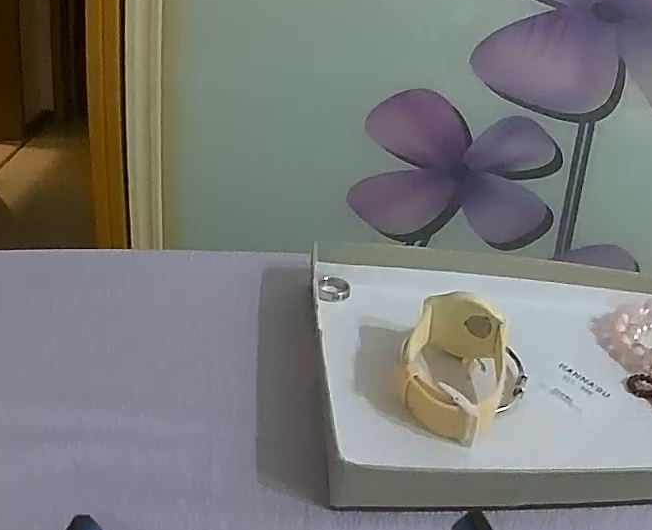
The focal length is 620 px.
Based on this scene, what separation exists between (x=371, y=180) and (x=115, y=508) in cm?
58.8

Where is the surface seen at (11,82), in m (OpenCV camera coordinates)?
(-1.630, -1.040, 2.882)

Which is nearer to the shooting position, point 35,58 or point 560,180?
point 560,180

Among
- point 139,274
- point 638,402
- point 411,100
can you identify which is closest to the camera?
point 638,402

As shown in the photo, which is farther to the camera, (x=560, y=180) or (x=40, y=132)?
(x=40, y=132)

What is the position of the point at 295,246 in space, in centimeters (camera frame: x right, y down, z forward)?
(-3.8, -2.4, 78.3)

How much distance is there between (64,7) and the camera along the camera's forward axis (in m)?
3.114

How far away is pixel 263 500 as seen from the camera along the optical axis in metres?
0.228

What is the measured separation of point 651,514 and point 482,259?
0.644 ft

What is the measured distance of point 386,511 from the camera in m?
0.230

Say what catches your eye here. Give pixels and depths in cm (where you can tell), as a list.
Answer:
- small silver ring (335,287)
- cream watch strap (448,372)
- tray (573,487): 22.8 cm

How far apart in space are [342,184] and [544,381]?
47.0 cm

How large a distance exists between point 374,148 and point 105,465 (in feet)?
1.857

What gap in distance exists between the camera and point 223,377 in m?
0.294

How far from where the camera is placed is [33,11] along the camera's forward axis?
300.3 centimetres

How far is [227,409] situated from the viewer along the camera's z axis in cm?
27.4

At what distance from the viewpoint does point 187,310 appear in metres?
0.345

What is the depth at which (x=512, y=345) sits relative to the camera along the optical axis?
13.62 inches
